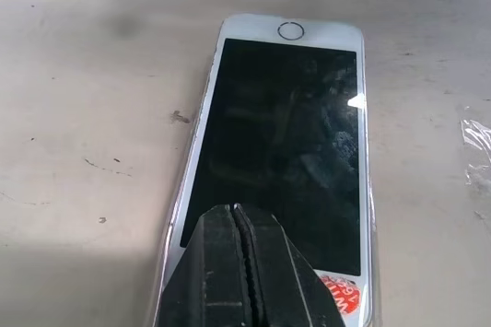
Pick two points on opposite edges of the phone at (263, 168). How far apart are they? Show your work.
True size ≈ 5.6 cm
Opposite edges: (187, 160), (369, 181)
Apparent size = √((369 - 187)² + (181 - 160)²) = 183 px
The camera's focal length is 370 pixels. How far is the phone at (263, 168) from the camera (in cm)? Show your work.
Distance from the camera = focal length × true size / apparent size = 370 × 5.6 / 183 = 11.3 cm
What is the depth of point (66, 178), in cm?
12.8
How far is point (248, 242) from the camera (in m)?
0.074
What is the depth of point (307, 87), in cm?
12.7
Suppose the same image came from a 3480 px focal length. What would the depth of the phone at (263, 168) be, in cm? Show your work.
Distance from the camera = focal length × true size / apparent size = 3480 × 5.6 / 183 = 106.5 cm
